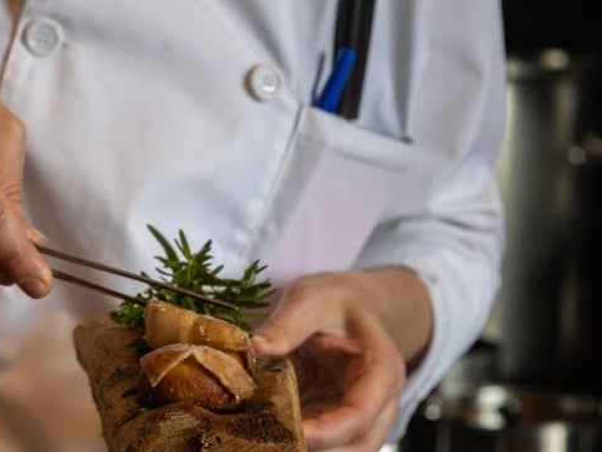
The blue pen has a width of 0.4 in.
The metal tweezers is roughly 0.5 in across.
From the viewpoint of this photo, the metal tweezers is 36.7 in away.
